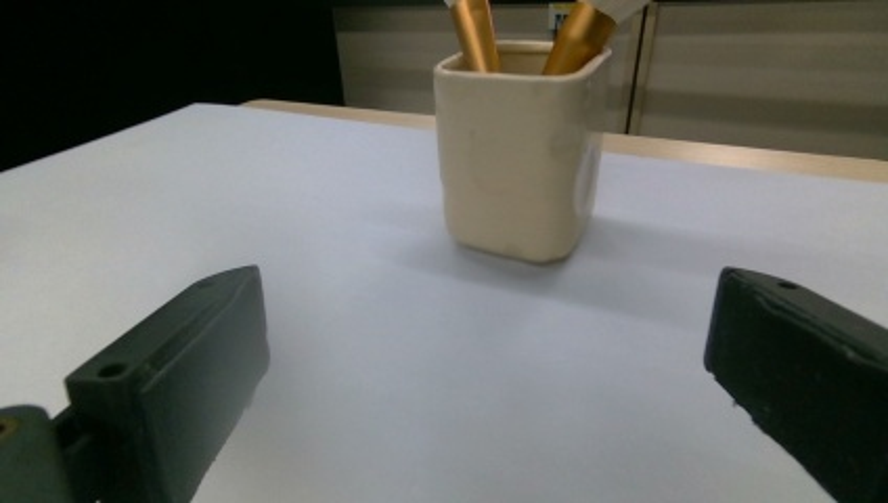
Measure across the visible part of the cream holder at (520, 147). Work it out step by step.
True span ~ 13.2 cm
Edges: (507, 256), (524, 41)
Apparent span = sqrt((524 - 507)**2 + (256 - 41)**2) = 216 px
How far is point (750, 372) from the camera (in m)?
0.079
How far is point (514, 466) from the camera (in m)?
0.170
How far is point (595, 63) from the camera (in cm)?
22.4
